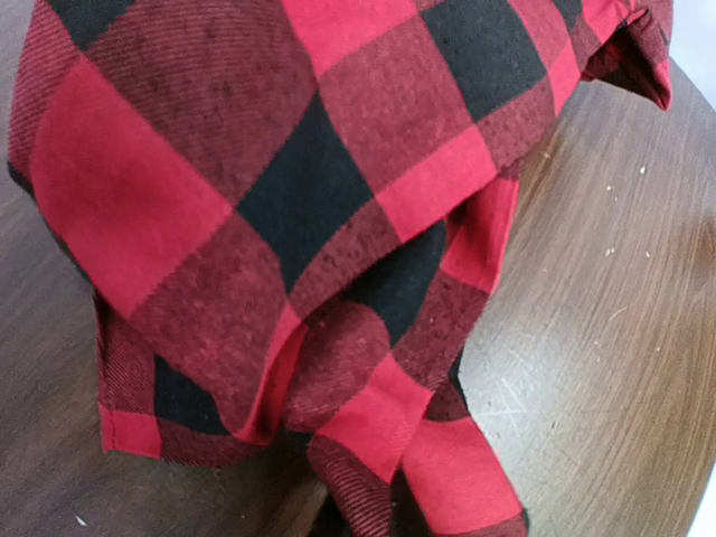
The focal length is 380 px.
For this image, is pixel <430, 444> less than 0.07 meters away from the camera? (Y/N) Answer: N
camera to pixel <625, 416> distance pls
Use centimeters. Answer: It's about 15.6 centimeters away.
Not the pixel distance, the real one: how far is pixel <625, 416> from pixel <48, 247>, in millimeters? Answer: Roughly 280 millimeters in a straight line.
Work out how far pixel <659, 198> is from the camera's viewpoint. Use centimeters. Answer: 21.9 centimeters or so.
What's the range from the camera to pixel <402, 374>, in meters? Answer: 0.102 meters, roughly.
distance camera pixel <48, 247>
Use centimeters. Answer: Estimated at 11.4 centimeters.
